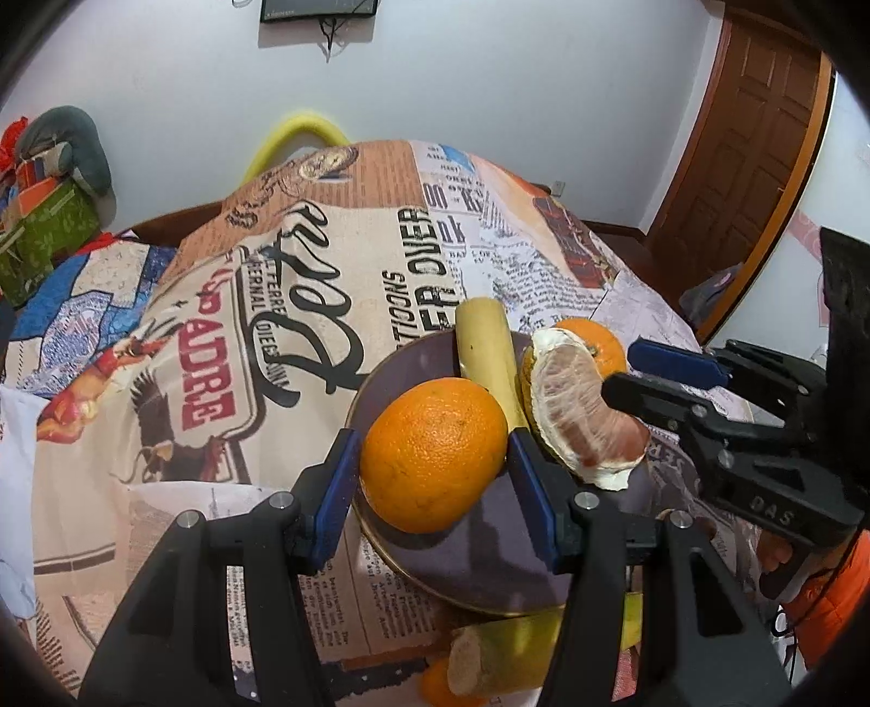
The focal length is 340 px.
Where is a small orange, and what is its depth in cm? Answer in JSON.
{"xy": [433, 450], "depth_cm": 9.9}
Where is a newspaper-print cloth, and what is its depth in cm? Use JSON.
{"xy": [336, 259], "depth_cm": 32.3}
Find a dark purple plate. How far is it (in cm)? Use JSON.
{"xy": [482, 565], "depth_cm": 14.1}
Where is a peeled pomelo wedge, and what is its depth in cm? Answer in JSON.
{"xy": [599, 442], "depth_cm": 17.3}
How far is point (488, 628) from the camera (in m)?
0.097
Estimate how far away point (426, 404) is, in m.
0.108
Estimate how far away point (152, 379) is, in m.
0.170
